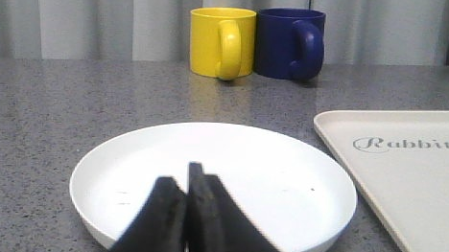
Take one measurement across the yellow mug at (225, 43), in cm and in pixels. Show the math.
Actual size ≈ 8.4 cm
Edges: (190, 42), (253, 45)
Size in pixels = √((253 − 190)² + (45 − 42)²) = 63 px
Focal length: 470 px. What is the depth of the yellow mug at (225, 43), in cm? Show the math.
Depth = focal length × actual size ÷ size in pixels = 470 × 8.4 ÷ 63 = 62.7 cm
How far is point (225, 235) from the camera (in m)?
0.087
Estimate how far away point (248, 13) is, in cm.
64.2
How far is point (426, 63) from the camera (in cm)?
69.4
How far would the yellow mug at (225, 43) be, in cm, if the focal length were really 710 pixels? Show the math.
Depth = focal length × actual size ÷ size in pixels = 710 × 8.4 ÷ 63 = 94.7 cm
